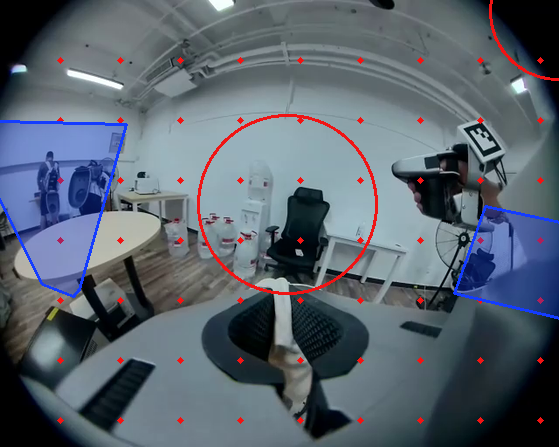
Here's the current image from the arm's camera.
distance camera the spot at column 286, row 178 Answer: ~1.89 metres
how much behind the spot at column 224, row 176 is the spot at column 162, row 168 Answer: ~0.45 metres
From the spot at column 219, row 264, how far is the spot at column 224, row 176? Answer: ~1.47 metres
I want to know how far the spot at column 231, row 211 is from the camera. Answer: ~2.21 metres
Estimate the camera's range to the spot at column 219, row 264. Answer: ~1.73 metres
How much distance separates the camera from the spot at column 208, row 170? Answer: ~2.22 metres
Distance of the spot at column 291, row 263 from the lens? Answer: ~1.27 metres
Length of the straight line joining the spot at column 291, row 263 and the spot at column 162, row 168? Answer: ~3.84 metres
